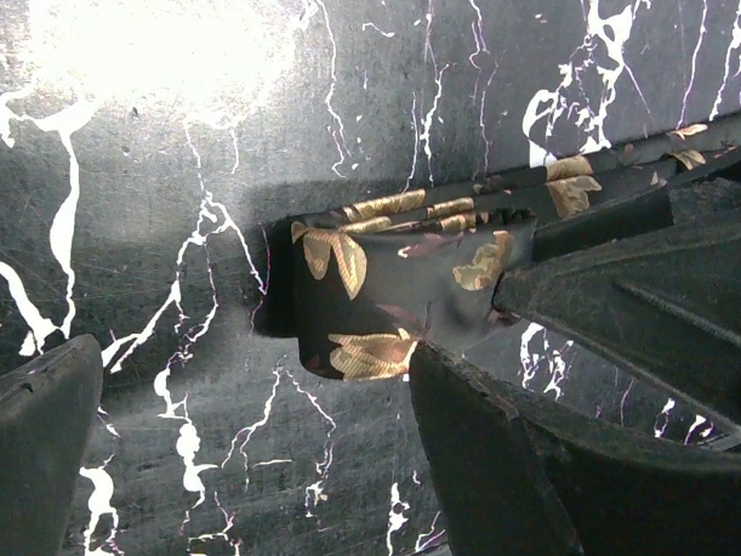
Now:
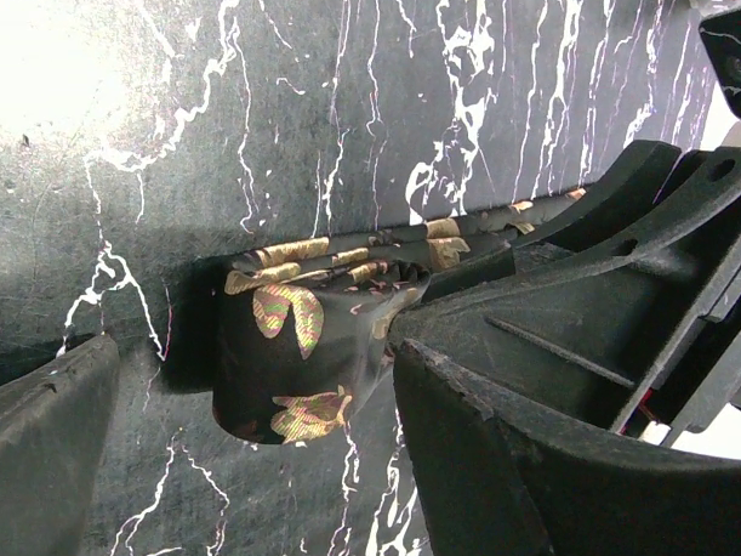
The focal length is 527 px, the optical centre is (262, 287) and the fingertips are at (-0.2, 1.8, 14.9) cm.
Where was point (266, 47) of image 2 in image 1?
out of view
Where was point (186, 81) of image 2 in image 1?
[270, 42]
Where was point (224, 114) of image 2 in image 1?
[310, 67]
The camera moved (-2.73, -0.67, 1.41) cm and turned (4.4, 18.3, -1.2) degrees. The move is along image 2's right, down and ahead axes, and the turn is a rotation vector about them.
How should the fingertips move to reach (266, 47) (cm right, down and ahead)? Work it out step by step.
Same point in image 1: out of view, so can't triangulate
Depth ≈ 16.6 cm
Right of the camera = (x − centre x) × depth ÷ focal length = (266 − 262) × 16.6 ÷ 527 = 0.1 cm
Down from the camera = (y − centre y) × depth ÷ focal length = (47 − 287) × 16.6 ÷ 527 = -7.6 cm
From the fingertips = (right, down, depth) − fingertips = (0.1, -7.6, 16.6) − (-0.2, 1.8, 14.9) = (0.3, -9.4, 1.7) cm
Between the fingers? no
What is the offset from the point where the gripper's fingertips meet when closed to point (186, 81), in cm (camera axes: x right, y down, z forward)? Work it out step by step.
Same point in image 1: (270, 42)
Lens distortion: small
With the camera's turn undone = (270, 42) rotated by (-4.4, -18.3, 1.2) degrees = (104, 79)
Shift in x = 104 − 186 = -82 px
Pixels from centre = 104 − 262 = -158 px
Depth = (focal length × move right − pixels from centre × move ahead) ÷ shift = (527 × (-2.73) − (-158) × 1.41) ÷ (-82) = (-1438.71 − (-222.78)) ÷ (-82) = -1215.93 ÷ (-82) = 14.8 cm
Right of the camera = (x − centre x) × depth ÷ focal length = (186 − 262) × 14.8 ÷ 527 = -2.1 cm
Down from the camera = (y − centre y) × depth ÷ focal length = (81 − 287) × 14.8 ÷ 527 = -5.8 cm
From the fingertips = (right, down, depth) − fingertips = (-2.1, -5.8, 14.8) − (-0.2, 1.8, 14.9) = (-1.9, -7.6, -0.1) cm
Between the fingers? no
